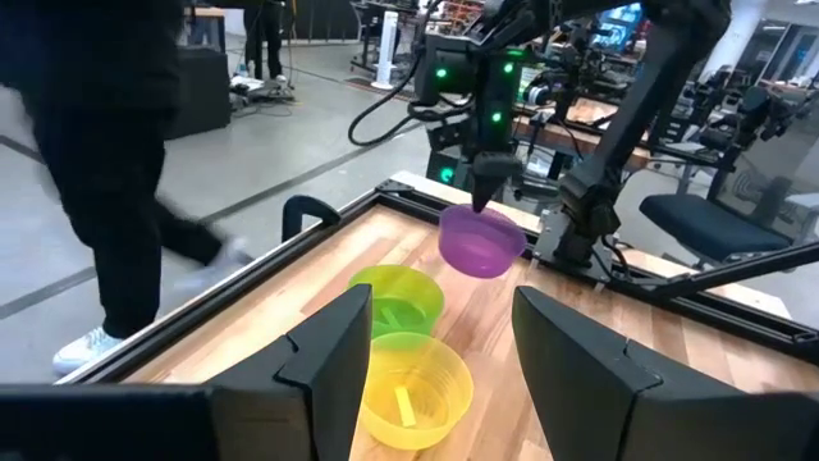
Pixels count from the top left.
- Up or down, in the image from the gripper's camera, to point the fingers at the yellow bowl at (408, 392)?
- Down.
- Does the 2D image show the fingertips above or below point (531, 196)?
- Below.
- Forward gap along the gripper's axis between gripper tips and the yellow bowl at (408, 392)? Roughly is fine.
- 25 centimeters.
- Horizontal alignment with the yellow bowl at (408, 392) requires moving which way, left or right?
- Left.
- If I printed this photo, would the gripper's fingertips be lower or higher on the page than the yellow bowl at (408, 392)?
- Higher.
